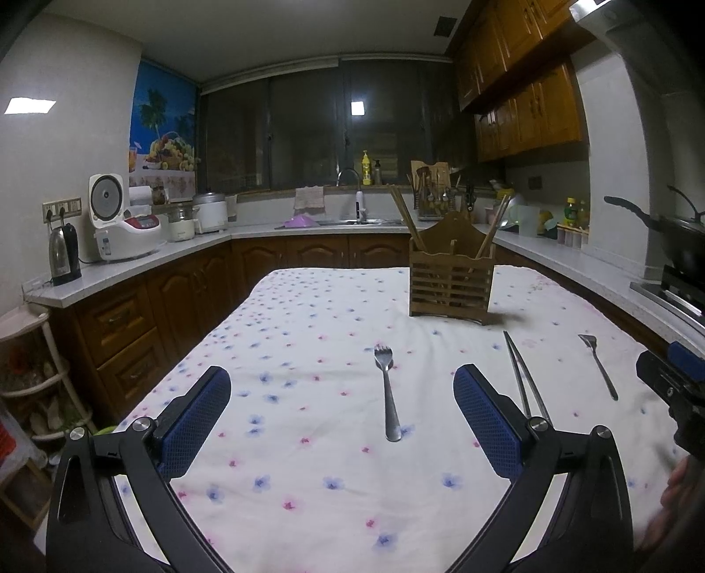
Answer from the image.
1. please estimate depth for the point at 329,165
2.00 metres
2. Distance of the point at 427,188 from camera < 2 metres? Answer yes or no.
Yes
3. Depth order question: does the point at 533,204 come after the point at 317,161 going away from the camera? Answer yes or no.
No
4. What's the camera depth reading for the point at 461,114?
1.71 metres
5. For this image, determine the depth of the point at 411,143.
1.86 metres
